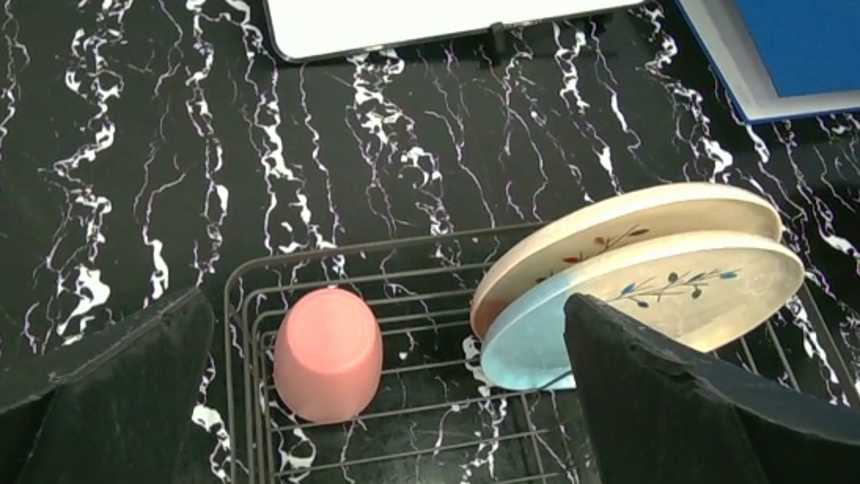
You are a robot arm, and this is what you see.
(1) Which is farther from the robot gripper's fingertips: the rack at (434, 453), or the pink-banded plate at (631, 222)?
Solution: the rack
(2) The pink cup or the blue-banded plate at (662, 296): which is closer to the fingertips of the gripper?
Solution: the pink cup
